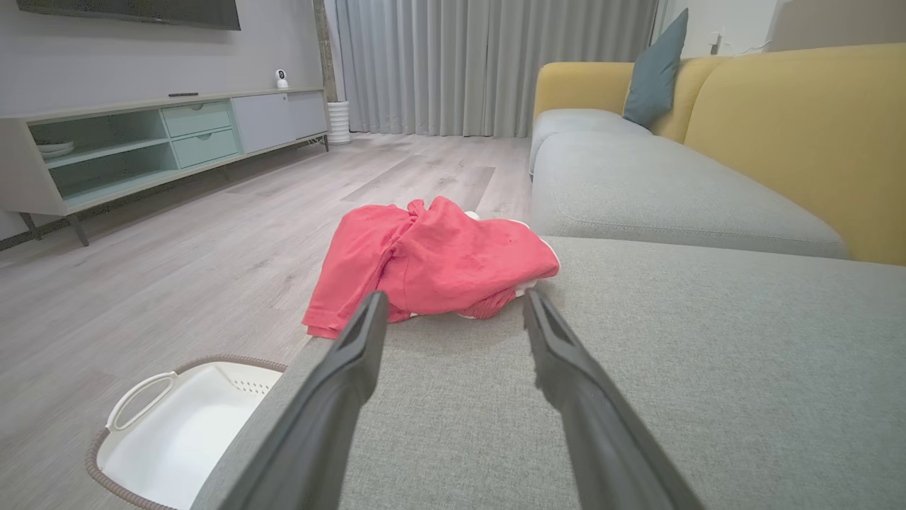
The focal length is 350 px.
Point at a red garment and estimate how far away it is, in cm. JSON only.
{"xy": [448, 263], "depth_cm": 31.5}
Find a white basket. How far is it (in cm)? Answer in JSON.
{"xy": [156, 454], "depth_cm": 51.3}
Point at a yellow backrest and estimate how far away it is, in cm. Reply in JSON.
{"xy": [797, 119], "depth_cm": 81.7}
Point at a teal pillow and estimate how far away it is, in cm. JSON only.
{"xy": [649, 101], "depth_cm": 169.6}
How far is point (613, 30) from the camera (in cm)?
311.0
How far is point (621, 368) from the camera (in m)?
0.27
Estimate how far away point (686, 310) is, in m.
0.33
